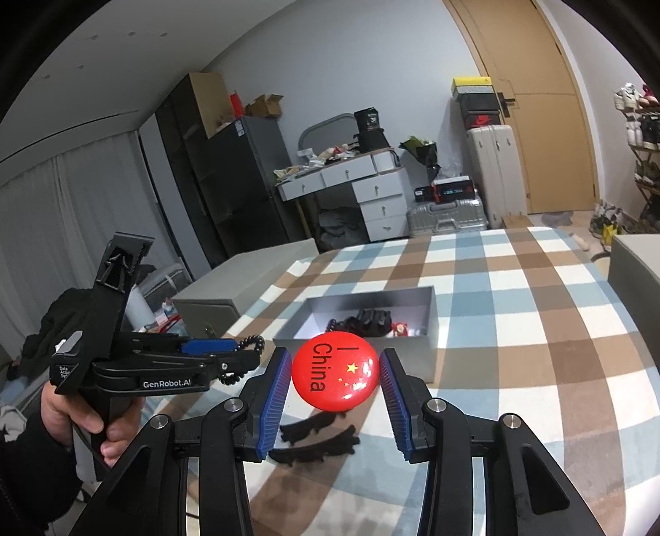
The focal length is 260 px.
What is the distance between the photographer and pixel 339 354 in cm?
11.9

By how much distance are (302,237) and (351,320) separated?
2057 mm

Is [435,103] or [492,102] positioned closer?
[492,102]

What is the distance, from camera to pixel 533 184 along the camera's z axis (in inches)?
61.20

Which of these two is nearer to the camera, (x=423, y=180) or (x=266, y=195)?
(x=423, y=180)

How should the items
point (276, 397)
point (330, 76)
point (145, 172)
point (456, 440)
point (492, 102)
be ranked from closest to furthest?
1. point (456, 440)
2. point (276, 397)
3. point (492, 102)
4. point (330, 76)
5. point (145, 172)

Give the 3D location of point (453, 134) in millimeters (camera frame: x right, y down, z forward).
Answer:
(962, -1085, 1700)

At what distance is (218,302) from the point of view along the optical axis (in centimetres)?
59.0

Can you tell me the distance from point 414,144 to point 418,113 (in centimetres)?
37.2

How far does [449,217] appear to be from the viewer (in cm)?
136.4

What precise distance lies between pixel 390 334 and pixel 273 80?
2689 mm

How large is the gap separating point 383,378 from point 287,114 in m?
2.614

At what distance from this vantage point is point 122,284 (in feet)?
0.406

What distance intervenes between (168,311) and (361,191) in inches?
56.51

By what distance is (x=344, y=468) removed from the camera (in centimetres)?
17.6

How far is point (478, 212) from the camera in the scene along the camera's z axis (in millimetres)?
1268

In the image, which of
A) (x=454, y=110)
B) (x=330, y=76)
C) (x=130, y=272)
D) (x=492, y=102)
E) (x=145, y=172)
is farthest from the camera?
(x=145, y=172)

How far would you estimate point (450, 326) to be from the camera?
1.003ft

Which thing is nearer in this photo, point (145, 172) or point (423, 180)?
point (423, 180)

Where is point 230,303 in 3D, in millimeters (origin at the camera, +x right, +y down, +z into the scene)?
(-228, 78, 561)

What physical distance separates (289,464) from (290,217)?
2149 mm

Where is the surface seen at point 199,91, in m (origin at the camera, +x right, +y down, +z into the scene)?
(-1.345, -1.850, 1.964)

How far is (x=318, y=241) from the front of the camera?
224.7cm
